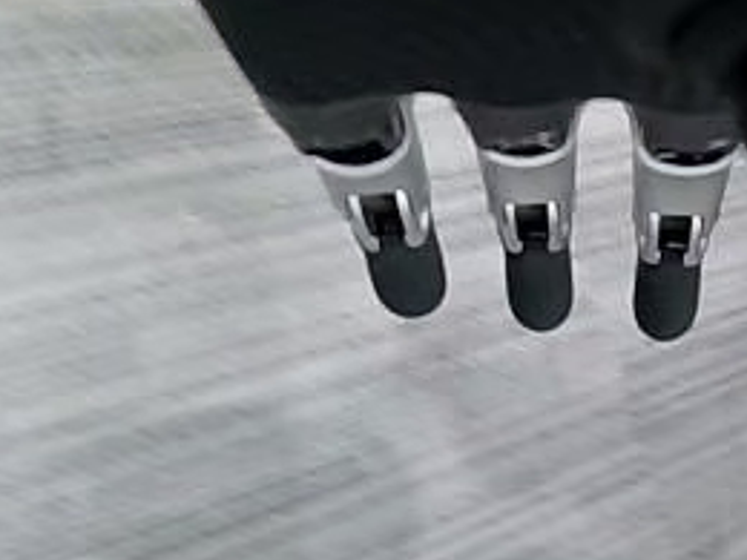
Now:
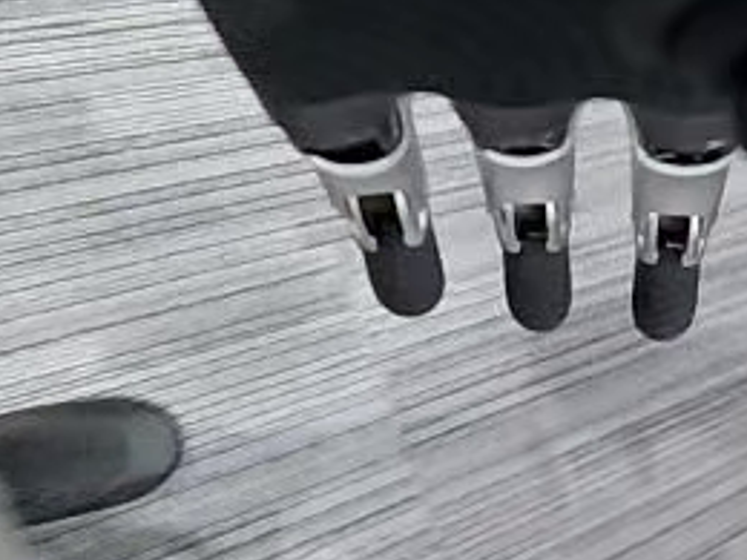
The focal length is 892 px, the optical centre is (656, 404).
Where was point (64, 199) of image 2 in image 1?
hidden
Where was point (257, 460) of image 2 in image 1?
[534, 431]
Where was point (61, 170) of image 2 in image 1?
hidden
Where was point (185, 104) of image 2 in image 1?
hidden
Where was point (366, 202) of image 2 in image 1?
on the gripper
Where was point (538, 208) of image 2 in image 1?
on the gripper
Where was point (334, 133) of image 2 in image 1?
on the gripper
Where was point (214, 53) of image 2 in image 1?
hidden
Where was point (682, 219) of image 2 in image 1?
on the gripper
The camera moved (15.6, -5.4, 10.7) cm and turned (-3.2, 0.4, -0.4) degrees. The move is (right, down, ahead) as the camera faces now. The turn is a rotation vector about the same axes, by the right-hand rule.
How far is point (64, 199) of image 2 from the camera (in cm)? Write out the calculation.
Same point in image 1: hidden, so can't triangulate
Depth ≈ 52.0 cm
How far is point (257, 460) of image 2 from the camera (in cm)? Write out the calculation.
Same point in image 1: (534, 431)
Lens distortion: small
Corrected for the turn = (534, 431) rotated by (3.2, -0.4, 0.4) degrees = (528, 380)
Shift in x = 528 - 257 = 271 px
Pixels from centre = 528 - 656 = -128 px
Depth = (focal length · move right - pixels from centre · move ahead) / shift = (892 · 15.6 - (-128) · 10.7) / 271 = (13915.2 - (-1369.6)) / 271 = 15284.8 / 271 = 56.4 cm
